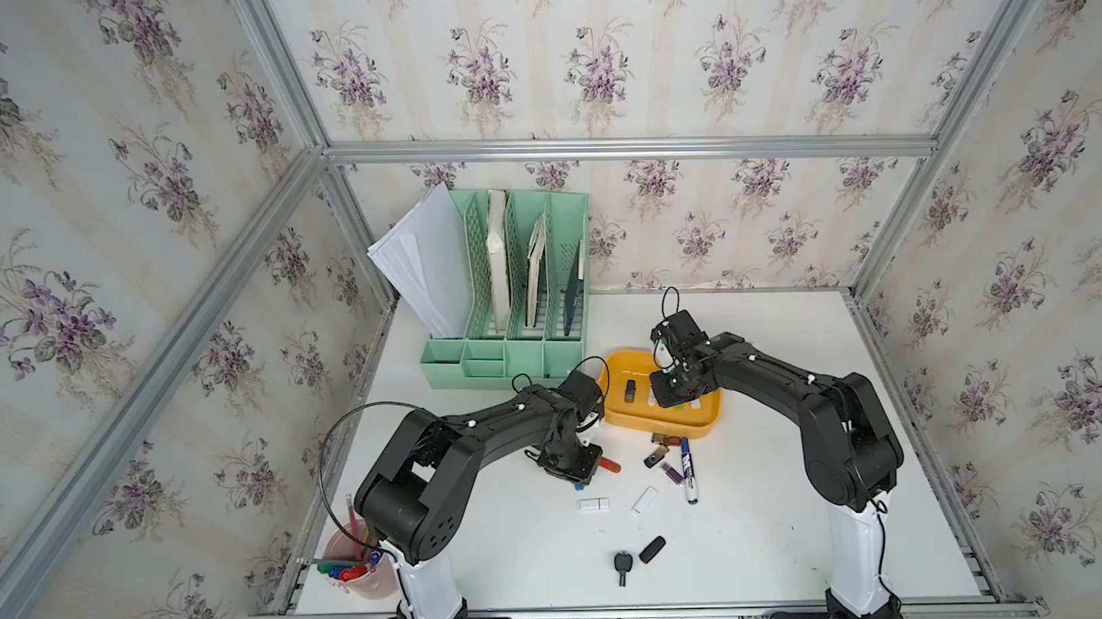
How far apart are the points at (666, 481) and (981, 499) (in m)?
0.572
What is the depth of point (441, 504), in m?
0.480
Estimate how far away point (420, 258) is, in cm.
96.5
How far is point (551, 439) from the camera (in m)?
0.690
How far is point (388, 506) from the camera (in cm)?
48.8
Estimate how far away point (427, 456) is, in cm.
53.2
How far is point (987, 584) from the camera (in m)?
0.827
